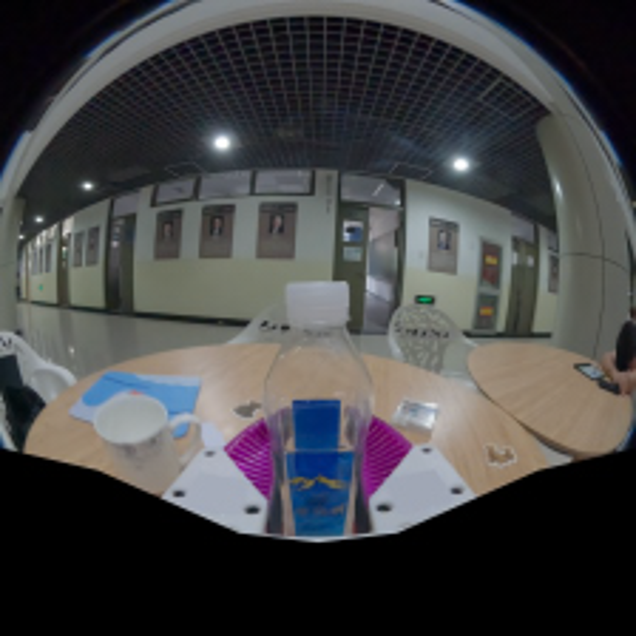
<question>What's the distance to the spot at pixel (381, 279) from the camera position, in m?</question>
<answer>3.648</answer>
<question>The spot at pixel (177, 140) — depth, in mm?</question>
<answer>1866</answer>
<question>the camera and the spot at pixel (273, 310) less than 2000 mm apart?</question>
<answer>yes</answer>
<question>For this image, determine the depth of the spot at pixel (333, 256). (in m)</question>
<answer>3.516</answer>
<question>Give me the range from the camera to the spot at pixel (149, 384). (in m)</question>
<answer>0.497</answer>
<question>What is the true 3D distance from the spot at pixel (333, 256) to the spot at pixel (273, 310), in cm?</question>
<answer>229.0</answer>
